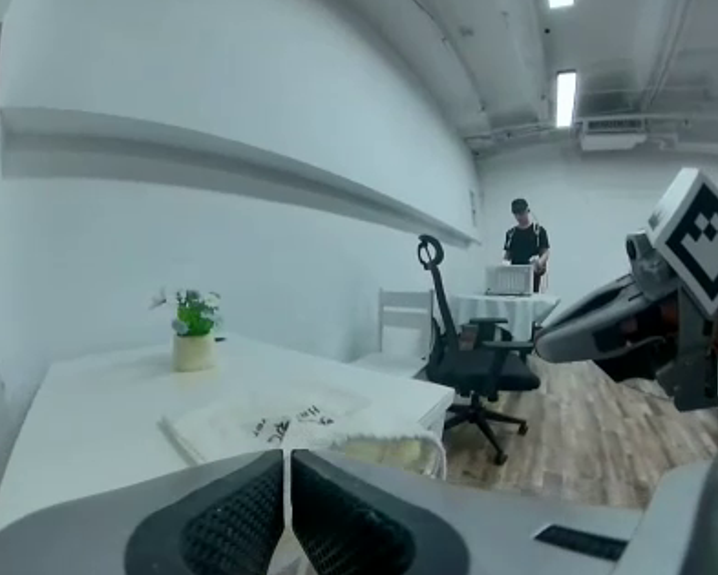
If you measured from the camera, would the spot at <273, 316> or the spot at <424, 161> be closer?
the spot at <273, 316>
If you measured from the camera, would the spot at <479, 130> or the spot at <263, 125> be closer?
the spot at <263, 125>
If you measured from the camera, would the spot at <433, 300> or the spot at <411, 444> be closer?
the spot at <411, 444>
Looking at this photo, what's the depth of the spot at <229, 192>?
1.05 m
